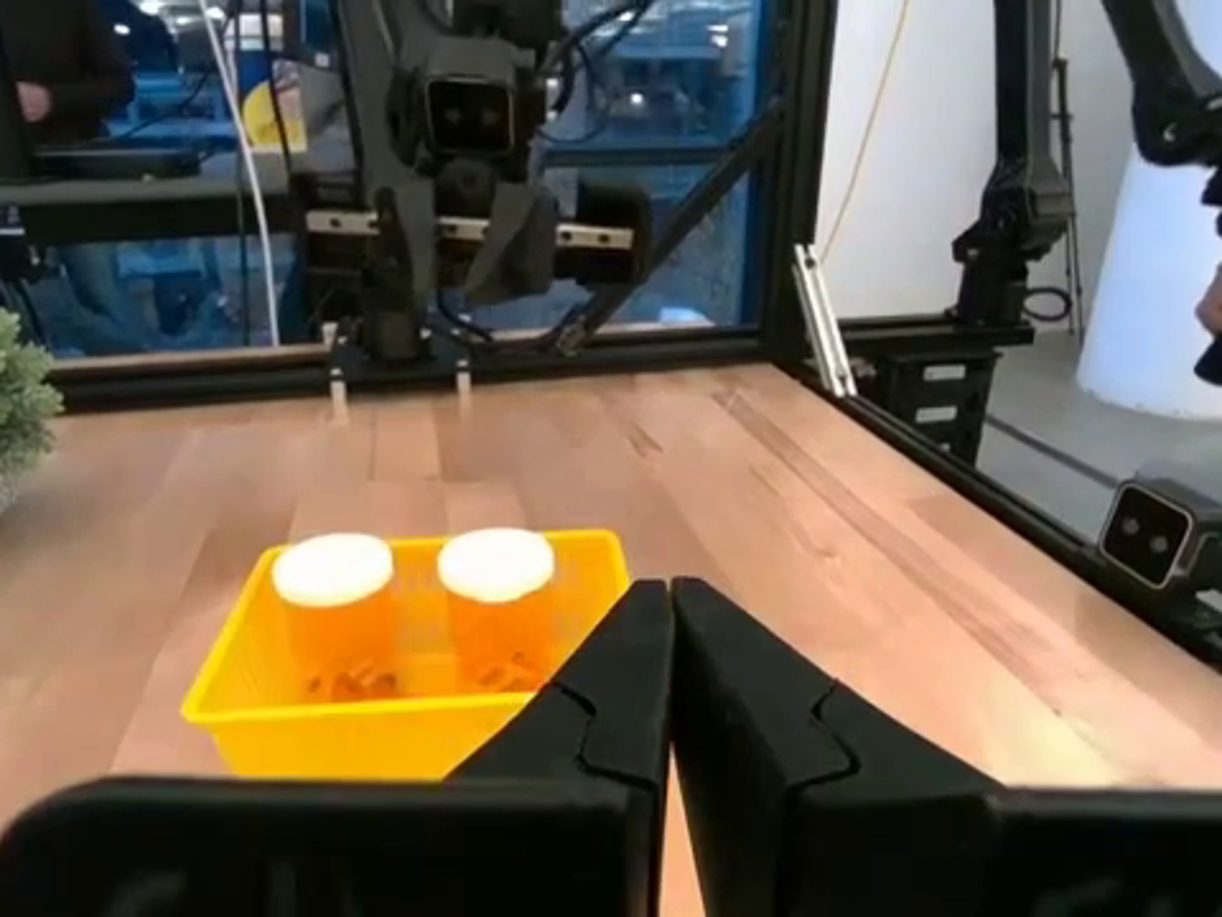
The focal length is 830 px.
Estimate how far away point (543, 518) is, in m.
0.50
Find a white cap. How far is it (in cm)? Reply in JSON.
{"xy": [497, 561], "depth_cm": 31.7}
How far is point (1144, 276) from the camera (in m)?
2.41
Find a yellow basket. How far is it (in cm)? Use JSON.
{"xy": [283, 737], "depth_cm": 25.9}
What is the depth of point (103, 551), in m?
0.47
